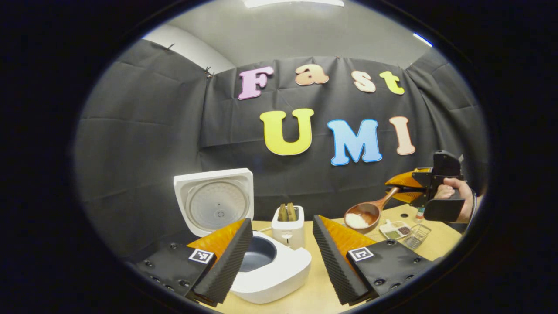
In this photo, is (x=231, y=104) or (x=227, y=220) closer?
(x=227, y=220)

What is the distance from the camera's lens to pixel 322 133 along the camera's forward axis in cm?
83.5

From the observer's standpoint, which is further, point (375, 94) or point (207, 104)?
point (207, 104)

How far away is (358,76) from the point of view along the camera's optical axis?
29.59 inches

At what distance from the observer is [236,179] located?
417 millimetres

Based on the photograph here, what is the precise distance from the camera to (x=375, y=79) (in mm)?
701

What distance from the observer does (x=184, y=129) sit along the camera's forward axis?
807 mm

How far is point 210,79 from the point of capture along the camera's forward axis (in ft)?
3.23

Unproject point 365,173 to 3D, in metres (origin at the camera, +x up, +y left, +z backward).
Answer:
(-0.109, -0.543, -0.768)

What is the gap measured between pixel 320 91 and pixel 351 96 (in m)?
0.23

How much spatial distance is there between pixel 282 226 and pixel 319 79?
1.06 m

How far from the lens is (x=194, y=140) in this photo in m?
0.91

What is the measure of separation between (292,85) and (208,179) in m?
0.90

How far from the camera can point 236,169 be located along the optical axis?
0.44m

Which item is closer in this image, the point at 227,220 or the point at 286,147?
the point at 227,220

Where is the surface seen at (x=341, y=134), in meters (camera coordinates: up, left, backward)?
(0.171, -0.385, -0.809)

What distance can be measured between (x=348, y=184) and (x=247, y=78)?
1.17 meters

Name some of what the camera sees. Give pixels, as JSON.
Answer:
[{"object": "wooden spoon", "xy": [365, 213]}, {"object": "rice cooker", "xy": [266, 270]}]
